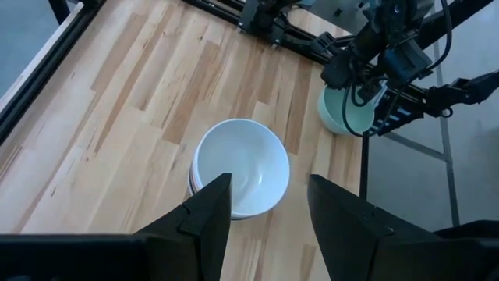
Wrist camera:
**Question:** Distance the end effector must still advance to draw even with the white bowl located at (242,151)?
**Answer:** Approx. 0.307 m.

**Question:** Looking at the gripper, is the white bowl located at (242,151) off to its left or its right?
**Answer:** Left.

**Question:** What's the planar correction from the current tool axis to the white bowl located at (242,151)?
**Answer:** 0.027 m to the left / 0.106 m down.

